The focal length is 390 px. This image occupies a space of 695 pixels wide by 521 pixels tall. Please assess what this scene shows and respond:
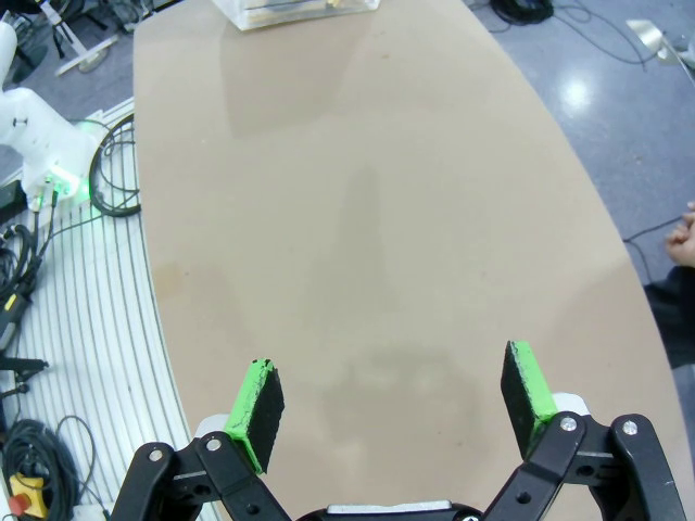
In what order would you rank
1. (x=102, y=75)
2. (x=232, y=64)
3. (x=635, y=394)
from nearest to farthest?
(x=635, y=394)
(x=232, y=64)
(x=102, y=75)

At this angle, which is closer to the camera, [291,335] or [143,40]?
[291,335]

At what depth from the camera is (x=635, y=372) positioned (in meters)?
0.381

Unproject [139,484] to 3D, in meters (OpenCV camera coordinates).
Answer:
(-0.054, 0.055, 0.079)

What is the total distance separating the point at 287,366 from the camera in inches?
15.75

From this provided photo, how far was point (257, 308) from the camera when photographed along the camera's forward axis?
16.58 inches

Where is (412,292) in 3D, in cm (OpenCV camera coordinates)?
(6.3, 2.8, 42.4)

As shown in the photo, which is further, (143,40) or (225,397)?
(143,40)

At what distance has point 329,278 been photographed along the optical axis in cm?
43.0

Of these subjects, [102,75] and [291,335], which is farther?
[102,75]

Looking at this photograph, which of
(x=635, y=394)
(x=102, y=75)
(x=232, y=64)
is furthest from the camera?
(x=102, y=75)

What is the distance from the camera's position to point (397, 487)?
14.17 inches

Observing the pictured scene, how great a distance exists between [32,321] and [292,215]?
1.729 feet

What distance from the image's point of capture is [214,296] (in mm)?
428

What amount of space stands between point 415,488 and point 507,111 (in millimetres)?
491

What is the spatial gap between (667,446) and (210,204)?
0.659m

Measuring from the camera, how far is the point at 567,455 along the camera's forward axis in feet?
0.257

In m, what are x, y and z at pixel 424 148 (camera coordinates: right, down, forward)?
(0.089, -0.151, 0.480)

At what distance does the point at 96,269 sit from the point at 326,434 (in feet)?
1.511

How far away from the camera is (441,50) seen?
1.769ft

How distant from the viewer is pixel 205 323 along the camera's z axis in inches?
16.49

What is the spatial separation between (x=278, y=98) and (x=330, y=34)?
0.159 metres

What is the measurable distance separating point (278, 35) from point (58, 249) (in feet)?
1.754
